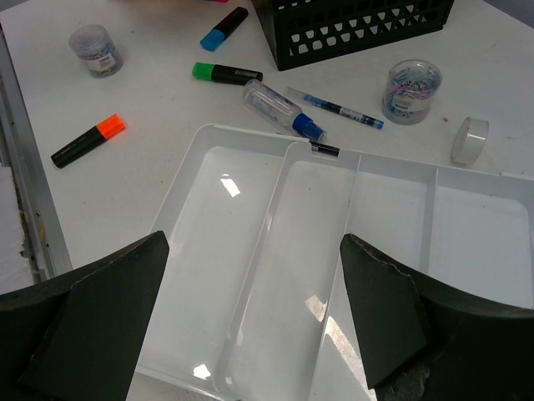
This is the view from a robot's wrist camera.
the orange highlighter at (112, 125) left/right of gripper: left
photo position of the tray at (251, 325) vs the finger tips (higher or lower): lower
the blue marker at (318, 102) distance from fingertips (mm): 337
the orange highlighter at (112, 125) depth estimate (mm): 453
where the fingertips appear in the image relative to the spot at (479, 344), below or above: above
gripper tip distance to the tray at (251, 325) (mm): 197
